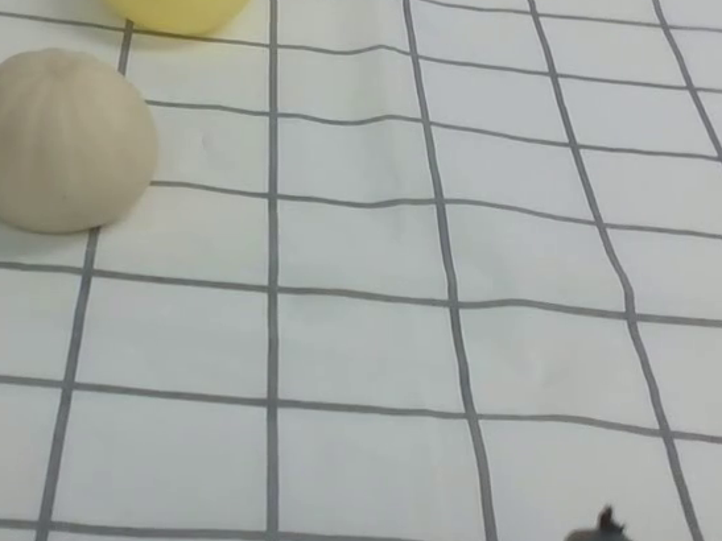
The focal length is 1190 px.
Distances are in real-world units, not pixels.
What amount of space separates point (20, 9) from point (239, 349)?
0.551ft

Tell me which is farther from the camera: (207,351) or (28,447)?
(207,351)

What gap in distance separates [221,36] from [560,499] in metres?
0.204

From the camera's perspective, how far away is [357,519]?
267 millimetres

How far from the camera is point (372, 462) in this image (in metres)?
0.279

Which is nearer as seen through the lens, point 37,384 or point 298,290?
point 37,384

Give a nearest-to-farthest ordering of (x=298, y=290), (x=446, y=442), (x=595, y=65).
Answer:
(x=446, y=442)
(x=298, y=290)
(x=595, y=65)

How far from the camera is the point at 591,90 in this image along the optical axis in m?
0.420

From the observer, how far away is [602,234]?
1.182ft

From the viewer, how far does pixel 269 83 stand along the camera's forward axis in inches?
15.37

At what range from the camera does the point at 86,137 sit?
299 millimetres

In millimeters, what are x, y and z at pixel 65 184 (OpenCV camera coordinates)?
(-75, -22, 300)

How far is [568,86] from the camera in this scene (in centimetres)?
41.9

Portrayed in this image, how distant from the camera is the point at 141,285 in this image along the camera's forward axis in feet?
1.018

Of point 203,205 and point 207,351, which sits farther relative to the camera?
point 203,205

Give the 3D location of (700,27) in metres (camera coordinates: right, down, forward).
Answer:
(0.126, -0.090, 0.465)

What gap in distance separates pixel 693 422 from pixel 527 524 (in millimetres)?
60

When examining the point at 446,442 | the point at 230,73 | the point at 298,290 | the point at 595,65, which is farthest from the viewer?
the point at 595,65

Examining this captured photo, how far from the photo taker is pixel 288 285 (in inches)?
12.61

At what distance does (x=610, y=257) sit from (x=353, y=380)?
97 millimetres

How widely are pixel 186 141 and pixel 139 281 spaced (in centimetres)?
6.4

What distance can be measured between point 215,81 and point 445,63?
0.082 m

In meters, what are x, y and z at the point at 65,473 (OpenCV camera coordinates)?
(-0.066, 0.045, 0.262)
